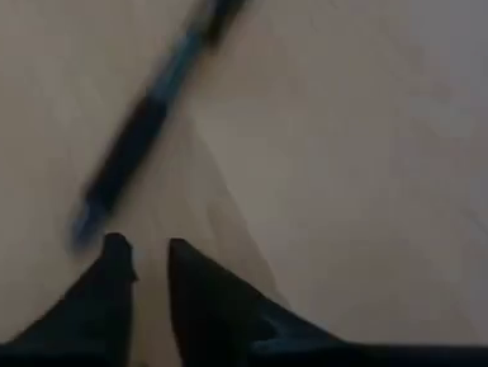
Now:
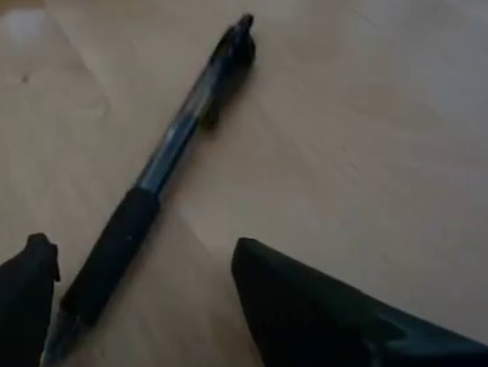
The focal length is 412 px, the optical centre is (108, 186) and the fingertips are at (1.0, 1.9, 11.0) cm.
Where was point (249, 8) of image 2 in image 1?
out of view
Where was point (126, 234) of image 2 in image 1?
[138, 137]
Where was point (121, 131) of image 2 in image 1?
[137, 28]
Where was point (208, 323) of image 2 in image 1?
[205, 212]
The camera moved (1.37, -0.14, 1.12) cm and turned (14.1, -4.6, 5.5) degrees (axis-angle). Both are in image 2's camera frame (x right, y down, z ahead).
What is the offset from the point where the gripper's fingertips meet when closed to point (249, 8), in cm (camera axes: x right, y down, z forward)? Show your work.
In image 1: out of view, so can't triangulate
Depth by eye ≈ 15.4 cm
Right of the camera = (x − centre x) × depth / focal length = (249 − 108) × 15.4 / 412 = 5.3 cm
Down from the camera = (y − centre y) × depth / focal length = (8 − 186) × 15.4 / 412 = -6.7 cm
From the fingertips = (right, down, depth) − fingertips = (5.3, -6.7, 15.4) − (1.0, 1.9, 11.0) = (4.3, -8.6, 4.4) cm
Between the fingers? no
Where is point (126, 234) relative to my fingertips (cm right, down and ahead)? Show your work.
In image 1: (138, 137)
Lens distortion: small
Corrected for the turn = (138, 137) rotated by (-14.1, 4.6, -5.5) degrees = (172, 235)
Parallax in x = 172 − 126 = 46 px
Pixels from centre = 172 − 108 = 64 px
Depth = (focal length × move right − pixels from centre × move ahead) / parallax = (412 × 1.37 − 64 × 1.12) / 46 = (564.44 − 71.68) / 46 = 492.76 / 46 = 10.7 cm
Right of the camera = (x − centre x) × depth / focal length = (126 − 108) × 10.7 / 412 = 0.5 cm
Down from the camera = (y − centre y) × depth / focal length = (234 − 186) × 10.7 / 412 = 1.2 cm
From the fingertips = (right, down, depth) − fingertips = (0.5, 1.2, 10.7) − (1.0, 1.9, 11.0) = (-0.5, -0.7, -0.3) cm
Between the fingers? yes
